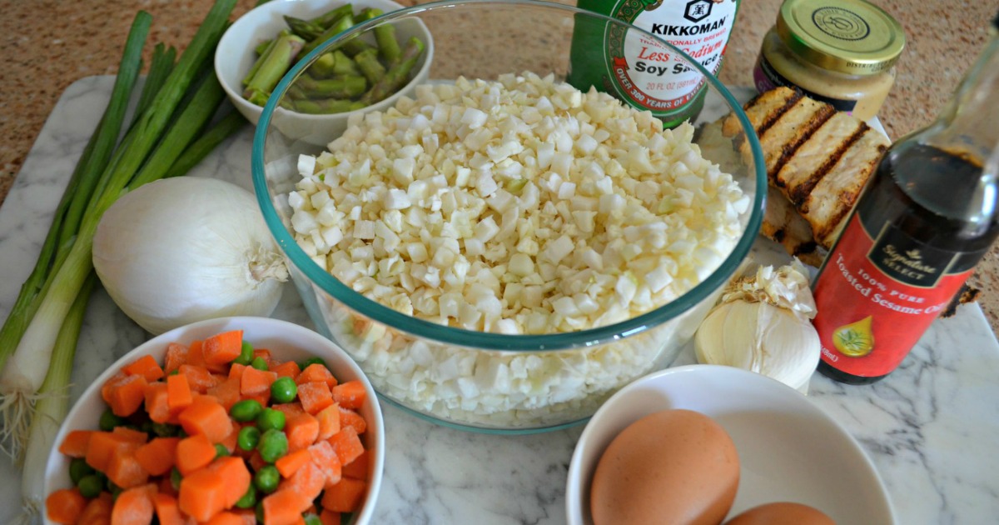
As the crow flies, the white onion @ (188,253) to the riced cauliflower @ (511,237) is 0.143 metres.
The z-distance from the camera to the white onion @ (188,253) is 0.427 metres.
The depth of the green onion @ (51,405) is 0.421 metres.
